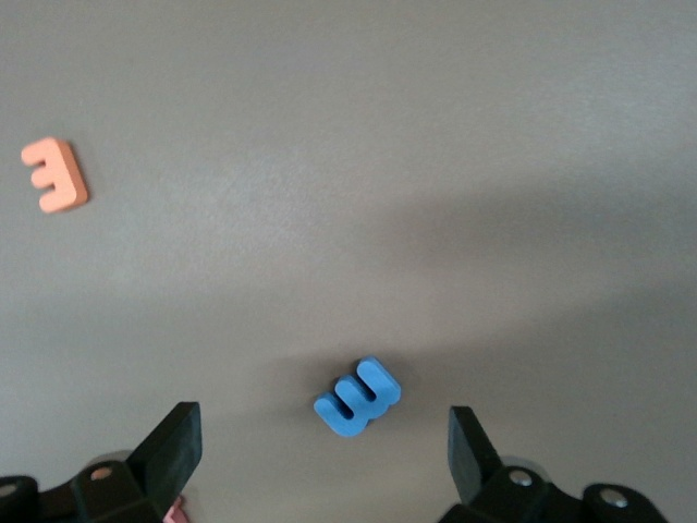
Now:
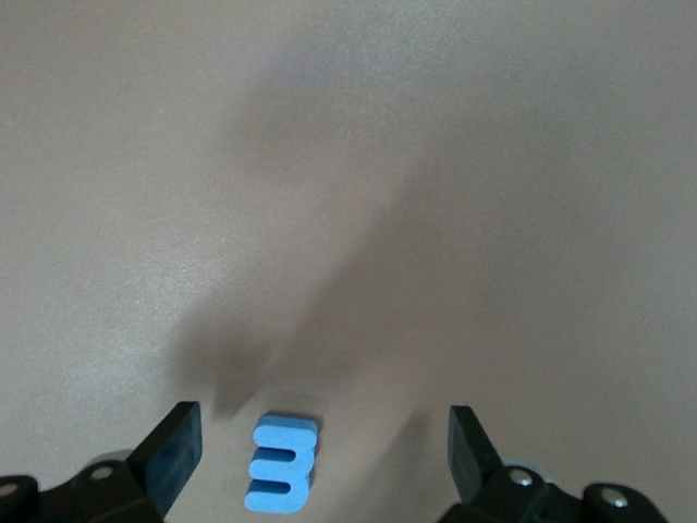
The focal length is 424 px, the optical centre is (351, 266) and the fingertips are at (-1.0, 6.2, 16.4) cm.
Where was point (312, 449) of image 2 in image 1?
[389, 404]
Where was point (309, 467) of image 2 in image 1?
[377, 415]
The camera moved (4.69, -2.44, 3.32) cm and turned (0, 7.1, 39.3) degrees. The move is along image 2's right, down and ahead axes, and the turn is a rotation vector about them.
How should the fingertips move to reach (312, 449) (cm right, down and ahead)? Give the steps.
In image 1: (389, 404)
Lens distortion: small
With the camera's turn undone = (389, 404) rotated by (0, -7.1, -39.3) degrees = (418, 365)
Shift in x = 418 - 312 = 106 px
Pixels from centre = 418 - 351 = 67 px
Depth = (focal length * move right - pixels from centre * move ahead) / shift = (424 * 4.69 - 67 * 3.32) / 106 = (1988.56 - 222.44) / 106 = 1766.12 / 106 = 16.7 cm
Right of the camera = (x - centre x) * depth / focal length = (312 - 351) * 16.7 / 424 = -1.5 cm
Down from the camera = (y - centre y) * depth / focal length = (449 - 266) * 16.7 / 424 = 7.2 cm
From the fingertips = (right, down, depth) - fingertips = (-1.5, 7.2, 16.7) - (-1.0, 6.2, 16.4) = (-0.5, 1.0, 0.3) cm
Would the fingertips close on that exact spot? maybe
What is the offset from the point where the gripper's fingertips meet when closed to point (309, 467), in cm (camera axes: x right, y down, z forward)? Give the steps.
In image 1: (377, 415)
Lens distortion: small
With the camera's turn undone = (377, 415) rotated by (0, -7.1, -39.3) degrees = (416, 381)
Shift in x = 416 - 309 = 107 px
Pixels from centre = 416 - 351 = 65 px
Depth = (focal length * move right - pixels from centre * move ahead) / shift = (424 * 4.69 - 65 * 3.32) / 107 = (1988.56 - 215.8) / 107 = 1772.76 / 107 = 16.6 cm
Right of the camera = (x - centre x) * depth / focal length = (309 - 351) * 16.6 / 424 = -1.6 cm
Down from the camera = (y - centre y) * depth / focal length = (467 - 266) * 16.6 / 424 = 7.9 cm
From the fingertips = (right, down, depth) - fingertips = (-1.6, 7.9, 16.6) - (-1.0, 6.2, 16.4) = (-0.6, 1.7, 0.2) cm
Would the fingertips close on that exact spot? maybe
